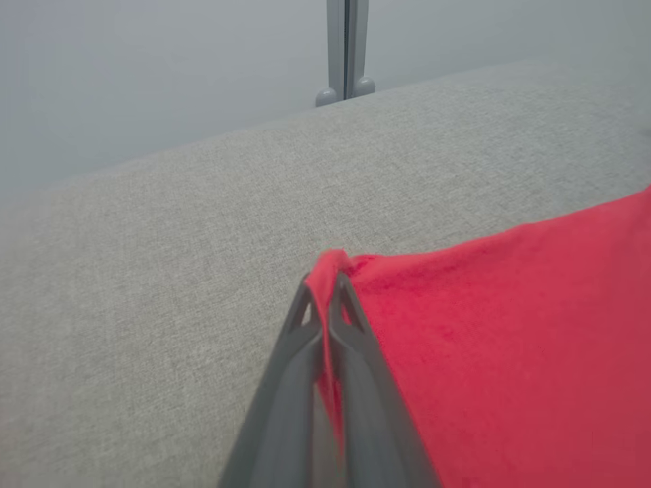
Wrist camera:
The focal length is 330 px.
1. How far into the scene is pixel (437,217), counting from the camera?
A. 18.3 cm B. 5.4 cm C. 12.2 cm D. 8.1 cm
A.
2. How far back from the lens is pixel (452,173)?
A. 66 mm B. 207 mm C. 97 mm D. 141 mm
B.
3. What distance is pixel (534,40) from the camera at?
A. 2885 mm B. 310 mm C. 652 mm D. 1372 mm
C.
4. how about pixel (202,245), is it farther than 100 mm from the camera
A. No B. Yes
B.
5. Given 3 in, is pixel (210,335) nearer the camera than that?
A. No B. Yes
A.
